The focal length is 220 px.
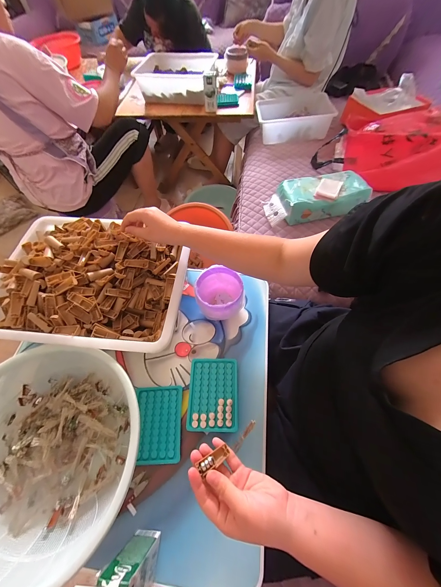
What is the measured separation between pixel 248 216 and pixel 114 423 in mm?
750

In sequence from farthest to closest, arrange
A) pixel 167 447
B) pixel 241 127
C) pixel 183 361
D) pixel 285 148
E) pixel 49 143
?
1. pixel 241 127
2. pixel 285 148
3. pixel 49 143
4. pixel 183 361
5. pixel 167 447

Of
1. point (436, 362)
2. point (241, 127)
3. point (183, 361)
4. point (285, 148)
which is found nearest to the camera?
point (436, 362)

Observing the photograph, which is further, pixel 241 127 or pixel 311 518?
pixel 241 127

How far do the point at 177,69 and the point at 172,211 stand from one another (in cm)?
86.7

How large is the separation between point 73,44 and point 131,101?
90.5 centimetres

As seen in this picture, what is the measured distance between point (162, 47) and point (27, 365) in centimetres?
187.2

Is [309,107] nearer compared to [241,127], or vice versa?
[309,107]

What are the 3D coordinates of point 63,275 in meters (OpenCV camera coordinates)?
(-0.318, -0.037, 0.448)

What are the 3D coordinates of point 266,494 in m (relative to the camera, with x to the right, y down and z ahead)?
(0.058, 0.256, 0.280)

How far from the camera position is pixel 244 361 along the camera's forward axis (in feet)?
1.67

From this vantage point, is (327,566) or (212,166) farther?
(212,166)

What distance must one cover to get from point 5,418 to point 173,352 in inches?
12.94

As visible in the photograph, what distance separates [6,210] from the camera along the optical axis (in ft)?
4.70

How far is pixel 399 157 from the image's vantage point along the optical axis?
0.84 metres

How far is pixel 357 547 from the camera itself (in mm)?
255

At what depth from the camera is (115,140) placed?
98.9 cm

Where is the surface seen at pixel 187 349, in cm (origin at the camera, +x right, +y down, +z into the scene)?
(-7.6, 13.1, 51.4)

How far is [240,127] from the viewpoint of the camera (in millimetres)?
1224

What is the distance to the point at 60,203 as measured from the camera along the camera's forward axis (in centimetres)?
102.5

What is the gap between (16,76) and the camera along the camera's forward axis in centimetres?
74.1

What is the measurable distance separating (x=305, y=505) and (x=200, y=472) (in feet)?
0.46

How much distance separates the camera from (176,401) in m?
0.45
